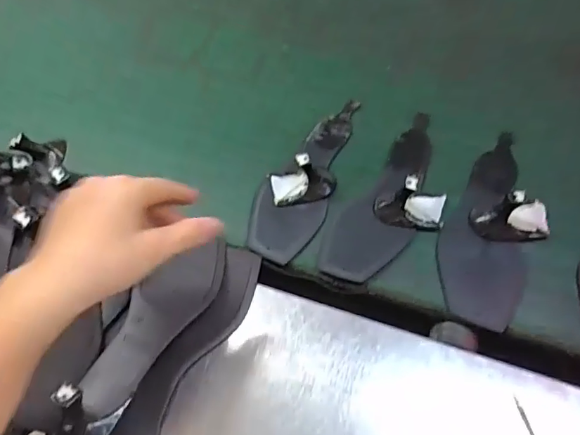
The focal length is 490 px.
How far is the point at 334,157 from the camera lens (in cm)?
57.2

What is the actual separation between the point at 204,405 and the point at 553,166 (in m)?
0.445

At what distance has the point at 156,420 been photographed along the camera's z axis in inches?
15.79

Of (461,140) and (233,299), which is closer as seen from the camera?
(233,299)

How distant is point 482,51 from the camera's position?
0.661 meters

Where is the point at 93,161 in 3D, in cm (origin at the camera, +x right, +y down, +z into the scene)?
(-21.9, -6.3, 54.7)

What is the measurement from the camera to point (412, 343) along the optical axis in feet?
1.414

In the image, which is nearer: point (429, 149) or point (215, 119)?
point (429, 149)

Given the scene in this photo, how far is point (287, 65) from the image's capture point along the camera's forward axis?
0.689 metres

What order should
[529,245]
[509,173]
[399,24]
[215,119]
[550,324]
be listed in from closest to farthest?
[550,324], [529,245], [509,173], [215,119], [399,24]

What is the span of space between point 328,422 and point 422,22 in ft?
1.811

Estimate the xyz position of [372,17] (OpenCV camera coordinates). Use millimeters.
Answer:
(120, -289, 712)

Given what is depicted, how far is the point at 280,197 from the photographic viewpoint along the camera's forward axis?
1.766 feet

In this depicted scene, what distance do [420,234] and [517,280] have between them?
10.0 centimetres

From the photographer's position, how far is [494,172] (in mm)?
550

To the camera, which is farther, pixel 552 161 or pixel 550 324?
pixel 552 161

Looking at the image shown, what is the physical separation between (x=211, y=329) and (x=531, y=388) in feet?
0.896

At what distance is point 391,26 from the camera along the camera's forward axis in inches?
27.65

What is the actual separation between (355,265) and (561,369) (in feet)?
0.661

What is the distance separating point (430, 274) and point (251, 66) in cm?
38.6

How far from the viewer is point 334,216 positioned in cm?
52.8

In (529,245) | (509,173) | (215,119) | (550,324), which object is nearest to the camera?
(550,324)

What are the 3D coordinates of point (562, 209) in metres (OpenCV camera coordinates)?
(0.284, -0.008, 0.515)
